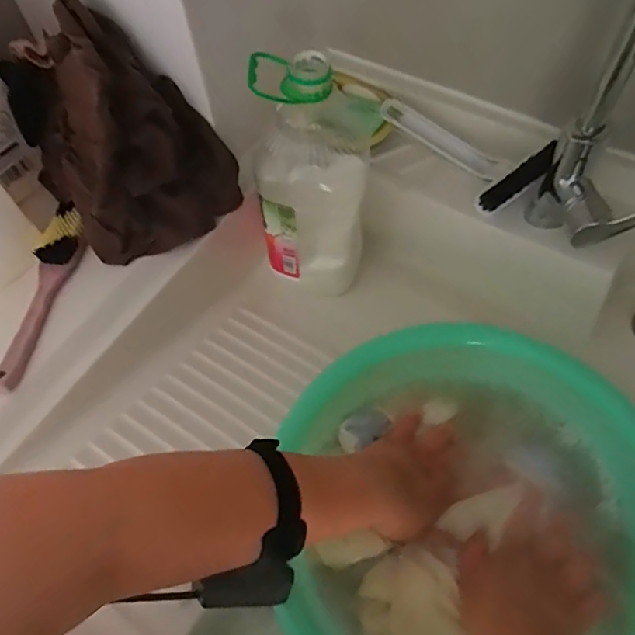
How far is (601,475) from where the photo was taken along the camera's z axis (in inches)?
19.92

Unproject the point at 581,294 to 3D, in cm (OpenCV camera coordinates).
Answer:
(29.8, -2.6, 60.2)

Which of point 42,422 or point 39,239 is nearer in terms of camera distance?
point 42,422

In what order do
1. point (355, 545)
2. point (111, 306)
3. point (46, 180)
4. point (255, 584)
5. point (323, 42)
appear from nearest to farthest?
1. point (255, 584)
2. point (355, 545)
3. point (111, 306)
4. point (46, 180)
5. point (323, 42)

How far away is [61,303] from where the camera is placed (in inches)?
21.95

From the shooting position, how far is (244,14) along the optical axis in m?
0.635

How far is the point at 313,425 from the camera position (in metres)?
0.510

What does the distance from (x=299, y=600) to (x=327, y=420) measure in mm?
159

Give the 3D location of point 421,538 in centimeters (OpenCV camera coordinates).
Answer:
(9.5, 20.2, 48.9)

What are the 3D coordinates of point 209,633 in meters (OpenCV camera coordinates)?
(-0.100, 0.293, 0.495)

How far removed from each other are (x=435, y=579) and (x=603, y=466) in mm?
196

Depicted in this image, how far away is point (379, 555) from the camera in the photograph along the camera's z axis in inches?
18.69

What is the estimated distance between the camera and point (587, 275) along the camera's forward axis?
59.2 centimetres

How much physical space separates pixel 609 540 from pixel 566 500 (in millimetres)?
46

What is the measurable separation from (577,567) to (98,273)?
0.546 m

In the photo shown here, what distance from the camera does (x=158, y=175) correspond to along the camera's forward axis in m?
0.558

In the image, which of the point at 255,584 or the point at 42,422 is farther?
the point at 42,422

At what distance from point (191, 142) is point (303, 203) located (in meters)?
0.140

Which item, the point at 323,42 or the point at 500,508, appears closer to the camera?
the point at 500,508

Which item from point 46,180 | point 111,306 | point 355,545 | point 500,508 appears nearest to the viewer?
point 355,545

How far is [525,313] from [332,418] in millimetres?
278

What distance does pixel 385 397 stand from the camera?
554 millimetres

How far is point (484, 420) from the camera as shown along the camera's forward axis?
1.803 feet
